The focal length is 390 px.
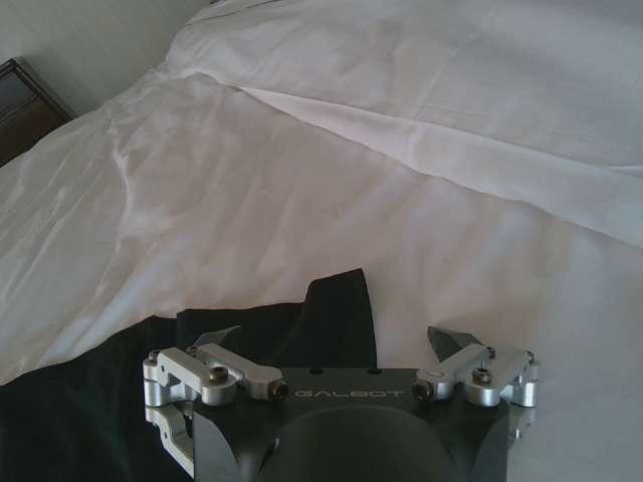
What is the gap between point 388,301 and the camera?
0.751 ft

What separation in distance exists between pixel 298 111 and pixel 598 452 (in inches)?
15.34

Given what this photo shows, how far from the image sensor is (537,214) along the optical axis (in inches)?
8.42

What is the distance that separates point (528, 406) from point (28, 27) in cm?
347.5

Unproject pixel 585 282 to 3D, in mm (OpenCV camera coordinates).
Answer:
(123, 18, 180)

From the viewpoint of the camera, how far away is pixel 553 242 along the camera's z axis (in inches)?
7.85

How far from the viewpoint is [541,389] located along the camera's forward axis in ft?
0.533

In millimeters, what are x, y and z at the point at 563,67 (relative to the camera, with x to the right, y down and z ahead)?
(139, -100, 221)

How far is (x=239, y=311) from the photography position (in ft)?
0.907

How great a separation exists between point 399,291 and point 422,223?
0.169 feet

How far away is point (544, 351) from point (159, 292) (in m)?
0.293

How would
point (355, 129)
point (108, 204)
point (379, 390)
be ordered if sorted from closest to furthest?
1. point (379, 390)
2. point (355, 129)
3. point (108, 204)

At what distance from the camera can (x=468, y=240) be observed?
227 millimetres

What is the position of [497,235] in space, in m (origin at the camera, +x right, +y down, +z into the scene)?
(0.101, -0.005, 0.219)

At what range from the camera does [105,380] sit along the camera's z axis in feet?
0.963

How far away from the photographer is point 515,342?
180 mm

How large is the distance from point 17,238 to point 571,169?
0.747 m

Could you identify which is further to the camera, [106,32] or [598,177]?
[106,32]

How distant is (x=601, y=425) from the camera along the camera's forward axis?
0.147 meters

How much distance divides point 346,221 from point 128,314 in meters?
0.212

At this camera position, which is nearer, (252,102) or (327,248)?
(327,248)

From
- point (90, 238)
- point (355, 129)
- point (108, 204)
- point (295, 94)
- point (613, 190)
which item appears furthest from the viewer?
point (108, 204)

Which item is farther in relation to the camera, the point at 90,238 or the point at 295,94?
the point at 90,238
